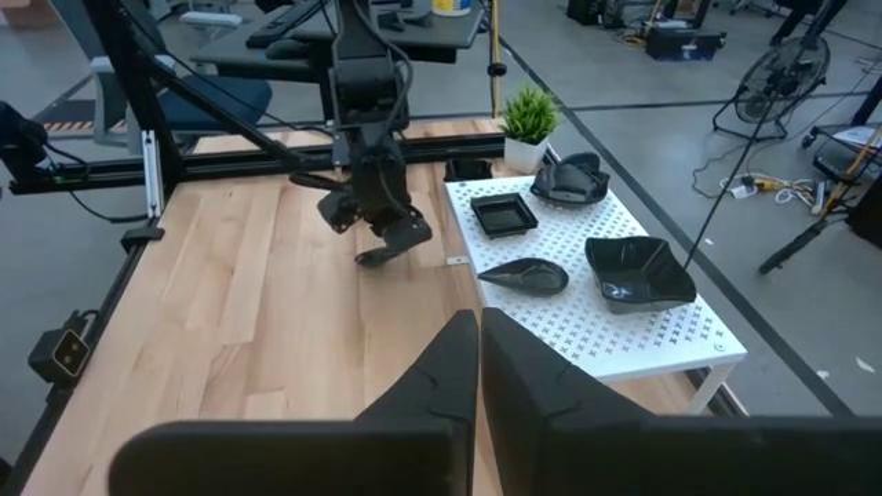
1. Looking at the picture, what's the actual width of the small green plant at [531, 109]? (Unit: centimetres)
11 centimetres
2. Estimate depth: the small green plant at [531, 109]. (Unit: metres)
0.81 metres
